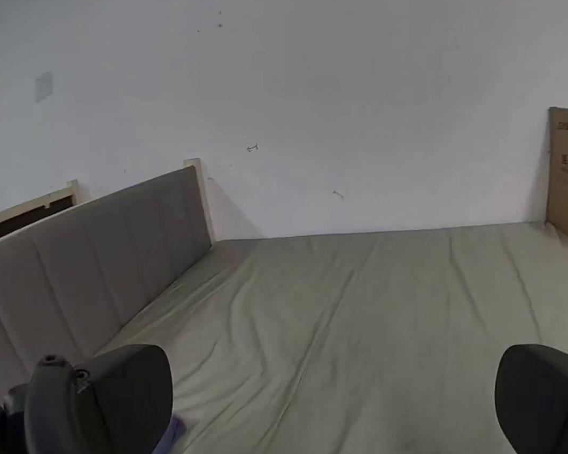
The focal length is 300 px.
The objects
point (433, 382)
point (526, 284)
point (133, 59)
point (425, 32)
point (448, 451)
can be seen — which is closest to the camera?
point (448, 451)

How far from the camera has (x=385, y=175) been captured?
1.118m

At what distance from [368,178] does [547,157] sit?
78.2cm

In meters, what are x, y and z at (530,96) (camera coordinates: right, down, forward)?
(0.943, -0.509, 0.837)

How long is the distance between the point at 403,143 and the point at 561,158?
0.670 metres

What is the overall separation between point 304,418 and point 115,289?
0.620 metres

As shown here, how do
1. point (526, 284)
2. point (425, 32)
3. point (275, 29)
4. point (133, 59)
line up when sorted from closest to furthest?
1. point (526, 284)
2. point (425, 32)
3. point (275, 29)
4. point (133, 59)

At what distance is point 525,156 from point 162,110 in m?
1.577

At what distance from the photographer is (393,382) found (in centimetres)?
48.5

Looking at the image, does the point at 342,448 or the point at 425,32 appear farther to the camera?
the point at 425,32

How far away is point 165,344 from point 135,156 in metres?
1.016

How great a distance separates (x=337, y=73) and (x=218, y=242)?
0.873 m

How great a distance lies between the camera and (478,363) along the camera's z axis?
462mm

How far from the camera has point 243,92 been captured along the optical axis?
3.768 feet

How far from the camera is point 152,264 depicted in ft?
3.111

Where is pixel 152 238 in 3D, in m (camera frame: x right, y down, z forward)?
(-0.438, 0.041, 0.960)

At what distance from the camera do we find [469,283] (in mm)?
713

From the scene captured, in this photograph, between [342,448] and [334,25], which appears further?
[334,25]

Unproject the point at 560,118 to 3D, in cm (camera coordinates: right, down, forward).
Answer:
(105.3, -41.6, 78.4)

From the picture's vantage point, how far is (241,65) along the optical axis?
1111 mm

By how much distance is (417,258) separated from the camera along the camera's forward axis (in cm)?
90.9

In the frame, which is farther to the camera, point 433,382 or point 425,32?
point 425,32

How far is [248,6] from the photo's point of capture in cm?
101.8
